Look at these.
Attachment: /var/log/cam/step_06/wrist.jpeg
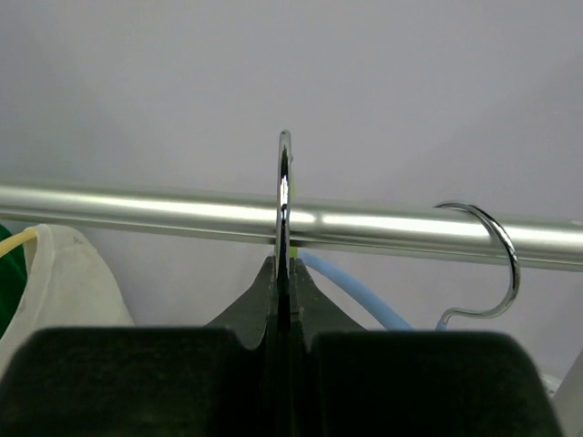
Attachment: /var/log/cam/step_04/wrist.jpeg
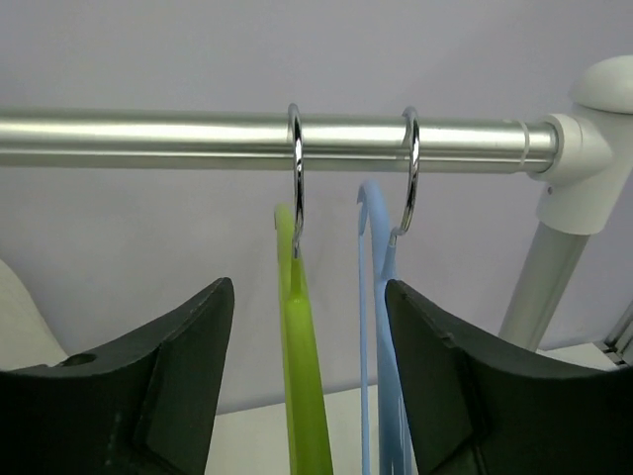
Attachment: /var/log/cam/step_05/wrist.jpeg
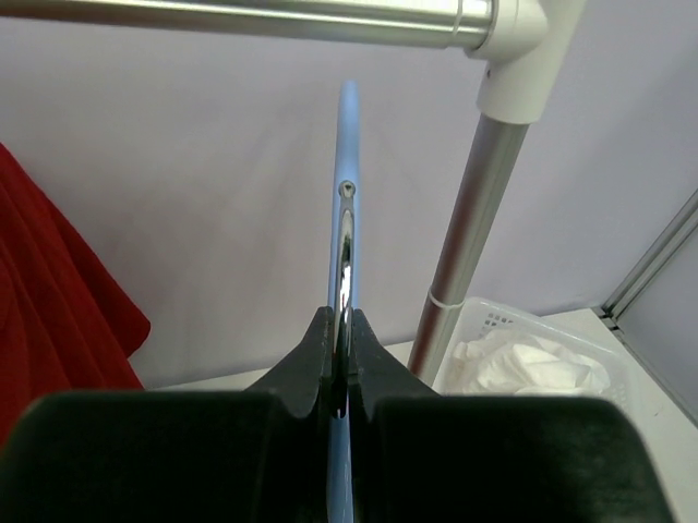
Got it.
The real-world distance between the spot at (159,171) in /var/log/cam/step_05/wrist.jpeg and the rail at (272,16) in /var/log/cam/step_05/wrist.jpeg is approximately 30.0 centimetres.
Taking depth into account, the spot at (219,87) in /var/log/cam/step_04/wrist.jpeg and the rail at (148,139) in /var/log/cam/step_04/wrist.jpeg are 25.8 centimetres apart.
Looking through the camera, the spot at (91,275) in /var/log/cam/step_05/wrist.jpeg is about 39.4 centimetres away.
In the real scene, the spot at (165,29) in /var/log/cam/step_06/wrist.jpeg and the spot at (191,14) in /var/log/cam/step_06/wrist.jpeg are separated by 2.8 centimetres, point to point.
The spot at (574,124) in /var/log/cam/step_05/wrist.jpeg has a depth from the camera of 49.5 centimetres.
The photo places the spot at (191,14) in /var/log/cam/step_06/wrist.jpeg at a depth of 31.7 centimetres.
